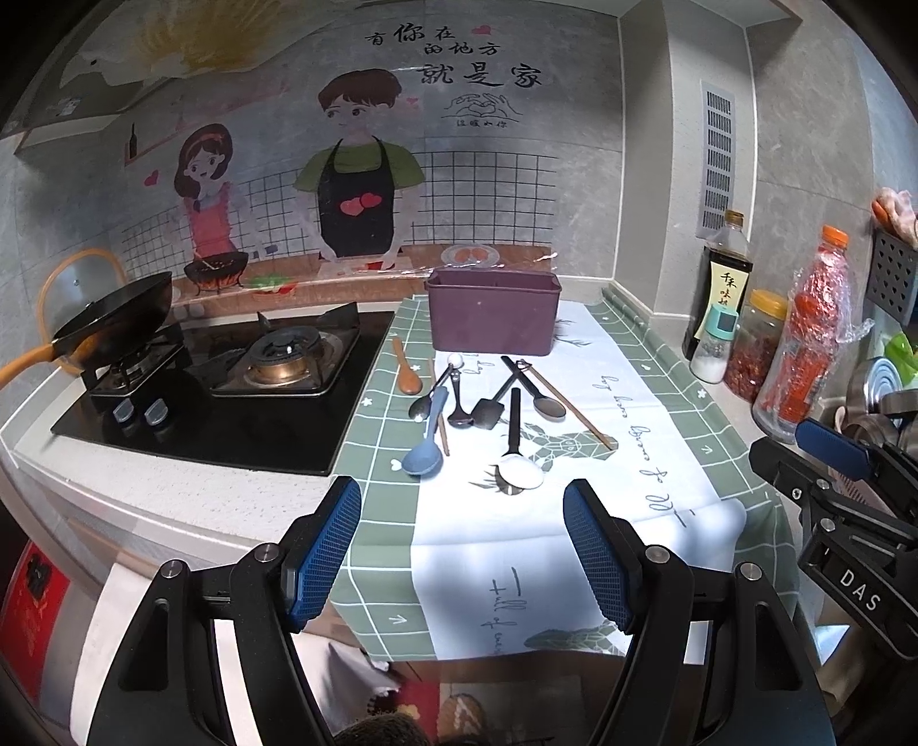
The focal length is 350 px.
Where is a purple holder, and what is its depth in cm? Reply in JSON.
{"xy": [494, 310], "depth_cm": 48.6}
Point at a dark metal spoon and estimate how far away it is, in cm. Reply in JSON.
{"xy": [459, 402], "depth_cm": 42.3}
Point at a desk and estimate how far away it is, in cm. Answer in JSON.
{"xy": [172, 500], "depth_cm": 27.3}
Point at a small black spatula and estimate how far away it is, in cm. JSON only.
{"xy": [492, 408], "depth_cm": 40.4}
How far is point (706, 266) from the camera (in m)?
0.438
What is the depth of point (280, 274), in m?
0.699
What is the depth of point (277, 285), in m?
0.707
